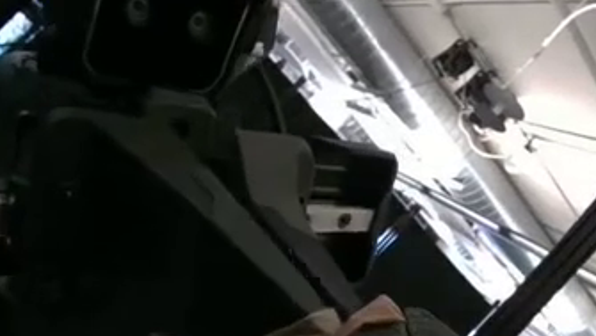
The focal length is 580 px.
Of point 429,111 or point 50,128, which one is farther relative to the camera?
point 429,111

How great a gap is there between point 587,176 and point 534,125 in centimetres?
51.5

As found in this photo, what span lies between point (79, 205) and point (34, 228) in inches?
0.46

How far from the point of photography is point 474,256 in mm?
5140

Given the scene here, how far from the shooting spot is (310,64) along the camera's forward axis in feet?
17.669

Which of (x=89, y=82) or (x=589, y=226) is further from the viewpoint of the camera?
(x=589, y=226)

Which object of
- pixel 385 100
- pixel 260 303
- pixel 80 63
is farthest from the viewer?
pixel 385 100

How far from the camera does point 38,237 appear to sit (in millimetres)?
148

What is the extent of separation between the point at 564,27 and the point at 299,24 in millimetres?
2484

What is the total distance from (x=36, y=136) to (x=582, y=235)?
0.651 m

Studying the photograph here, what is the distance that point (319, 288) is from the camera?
0.412ft

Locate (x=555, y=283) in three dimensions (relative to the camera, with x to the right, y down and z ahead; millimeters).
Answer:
(307, 136, 648)

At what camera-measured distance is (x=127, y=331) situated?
151 mm

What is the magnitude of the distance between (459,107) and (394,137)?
2.602 feet

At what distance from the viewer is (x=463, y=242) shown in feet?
16.958

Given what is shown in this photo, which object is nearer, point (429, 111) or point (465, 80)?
point (465, 80)

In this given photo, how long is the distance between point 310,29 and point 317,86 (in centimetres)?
67.2

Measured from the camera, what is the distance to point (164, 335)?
14.4cm

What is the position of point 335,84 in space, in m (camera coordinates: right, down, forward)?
(0.350, -0.736, 5.259)

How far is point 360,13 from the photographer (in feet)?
13.917

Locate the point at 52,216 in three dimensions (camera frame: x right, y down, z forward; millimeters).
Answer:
(-60, 12, 148)

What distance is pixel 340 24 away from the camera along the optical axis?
4475 mm

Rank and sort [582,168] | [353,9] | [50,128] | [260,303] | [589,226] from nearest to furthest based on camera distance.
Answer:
[260,303] → [50,128] → [589,226] → [582,168] → [353,9]
